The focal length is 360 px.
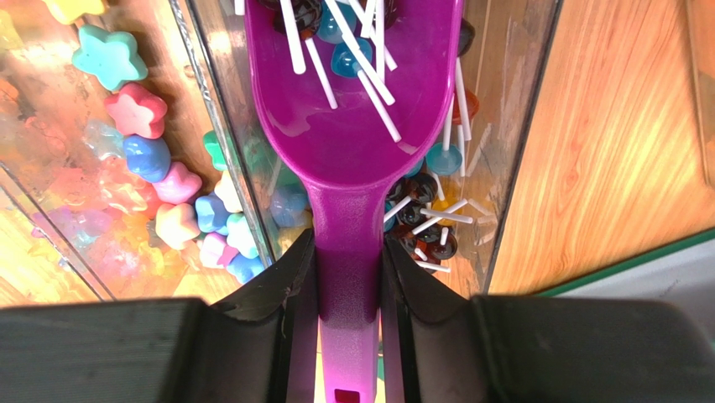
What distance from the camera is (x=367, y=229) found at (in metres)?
0.111

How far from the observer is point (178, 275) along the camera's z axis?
0.789 feet

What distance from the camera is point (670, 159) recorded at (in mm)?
157

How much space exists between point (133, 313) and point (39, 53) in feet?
0.553

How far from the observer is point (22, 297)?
280 mm

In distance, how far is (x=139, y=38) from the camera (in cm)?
14.1

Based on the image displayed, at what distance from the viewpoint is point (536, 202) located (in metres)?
0.178

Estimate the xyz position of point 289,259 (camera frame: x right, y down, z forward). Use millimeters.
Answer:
(-20, 18, 111)

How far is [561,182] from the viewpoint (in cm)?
16.9

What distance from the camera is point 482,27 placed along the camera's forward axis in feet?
0.426

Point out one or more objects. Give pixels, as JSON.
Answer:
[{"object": "purple scoop", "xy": [353, 126]}]

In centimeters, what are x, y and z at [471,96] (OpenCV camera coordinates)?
(4.7, -4.1, 14.5)

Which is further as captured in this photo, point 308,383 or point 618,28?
point 618,28

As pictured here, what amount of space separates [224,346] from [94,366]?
0.050 feet

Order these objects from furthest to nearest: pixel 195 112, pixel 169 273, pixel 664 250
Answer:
pixel 169 273 → pixel 664 250 → pixel 195 112

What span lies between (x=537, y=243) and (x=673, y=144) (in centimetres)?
7.3

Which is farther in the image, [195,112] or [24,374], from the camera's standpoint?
[195,112]

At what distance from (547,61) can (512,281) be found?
131mm
